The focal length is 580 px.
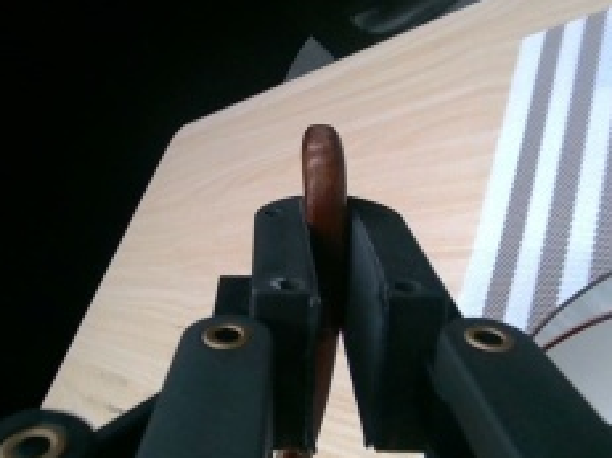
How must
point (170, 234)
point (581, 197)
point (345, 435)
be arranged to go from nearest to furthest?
point (581, 197) < point (345, 435) < point (170, 234)

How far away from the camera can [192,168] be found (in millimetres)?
632

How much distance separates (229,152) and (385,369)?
20.58 inches

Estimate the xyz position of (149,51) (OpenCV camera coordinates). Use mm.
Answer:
(-369, -419, 1317)

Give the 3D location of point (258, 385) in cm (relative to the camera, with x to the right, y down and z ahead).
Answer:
(-0.5, 1.6, 6.1)

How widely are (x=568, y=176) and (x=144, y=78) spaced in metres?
1.19

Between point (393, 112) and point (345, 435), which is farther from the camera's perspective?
point (393, 112)

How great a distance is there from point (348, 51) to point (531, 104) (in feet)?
4.49

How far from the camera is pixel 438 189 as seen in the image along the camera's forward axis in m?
0.34

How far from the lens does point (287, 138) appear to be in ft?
1.65

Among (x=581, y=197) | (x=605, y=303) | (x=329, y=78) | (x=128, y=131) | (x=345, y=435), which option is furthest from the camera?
(x=128, y=131)

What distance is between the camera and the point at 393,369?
0.249 ft

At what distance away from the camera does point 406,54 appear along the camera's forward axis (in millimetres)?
434

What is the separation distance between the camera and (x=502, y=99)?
1.113 feet

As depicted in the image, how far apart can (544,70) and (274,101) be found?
0.936 ft

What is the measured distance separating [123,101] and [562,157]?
1.16 metres

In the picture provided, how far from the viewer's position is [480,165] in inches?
12.86

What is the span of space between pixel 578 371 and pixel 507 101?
0.21 metres

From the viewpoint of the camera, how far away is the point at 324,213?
0.10 meters

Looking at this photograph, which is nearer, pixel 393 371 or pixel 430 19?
pixel 393 371

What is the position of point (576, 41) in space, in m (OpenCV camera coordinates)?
(0.147, -0.103, 0.320)

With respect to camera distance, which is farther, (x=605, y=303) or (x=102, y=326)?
(x=102, y=326)

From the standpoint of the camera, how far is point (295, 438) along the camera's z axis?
7.9 cm
